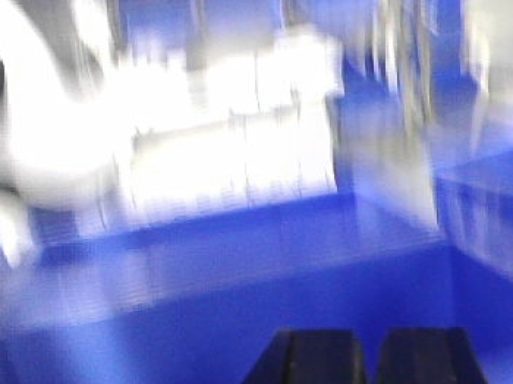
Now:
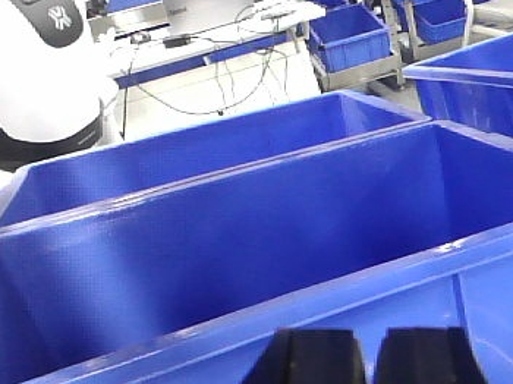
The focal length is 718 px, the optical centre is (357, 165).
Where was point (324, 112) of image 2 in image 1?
[338, 209]
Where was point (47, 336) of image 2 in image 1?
out of view
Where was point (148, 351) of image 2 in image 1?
out of view
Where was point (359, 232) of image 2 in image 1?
hidden
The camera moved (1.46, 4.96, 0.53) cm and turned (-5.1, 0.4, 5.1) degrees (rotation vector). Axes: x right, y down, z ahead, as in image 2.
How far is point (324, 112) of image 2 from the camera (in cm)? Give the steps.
In image 1: (338, 209)
Lens distortion: small
Corrected for the turn = (338, 209) rotated by (5.1, -0.4, -5.1) degrees = (334, 147)
Shift in y = 147 − 112 = 35 px
Pixels from centre = 147 − 165 = -18 px
Depth = (focal length × move down − pixels from centre × move ahead) ÷ shift = (718 × 4.96 − (-18) × 0.53) ÷ 35 = (3561.28 − (-9.54)) ÷ 35 = 3570.82 ÷ 35 = 102.0 cm
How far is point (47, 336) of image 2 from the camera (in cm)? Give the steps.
In image 1: out of view, so can't triangulate
Depth ≈ 68.7 cm
